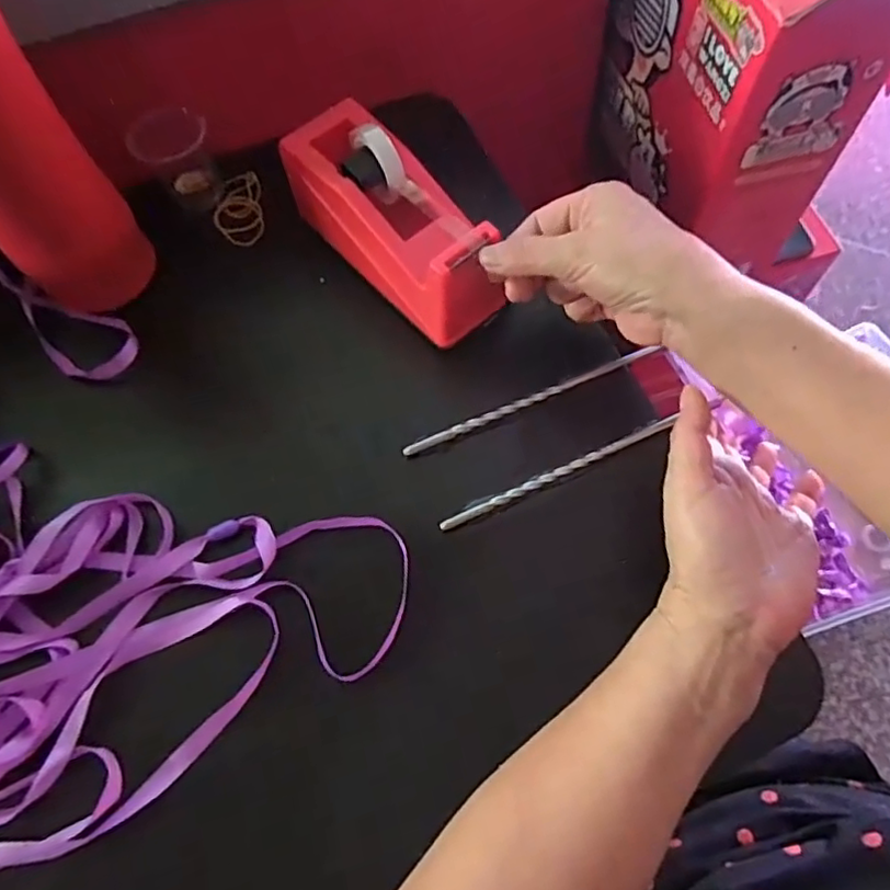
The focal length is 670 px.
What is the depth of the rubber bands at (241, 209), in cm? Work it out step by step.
Edge pixels: (247, 171), (247, 247)
True span ≈ 5.4 cm
Span in pixels = 247 - 171 = 76 px
Distance = focal length * true span / span in pixels = 670 * 5.4 / 76 = 47.6 cm
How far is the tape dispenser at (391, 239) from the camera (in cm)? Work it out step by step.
Edge pixels: (298, 128), (495, 313)
True span ≈ 16.2 cm
Span in pixels = sqrt((495 - 298)^2 + (313 - 128)^2) = 270 px
Distance = focal length * true span / span in pixels = 670 * 16.2 / 270 = 40.2 cm
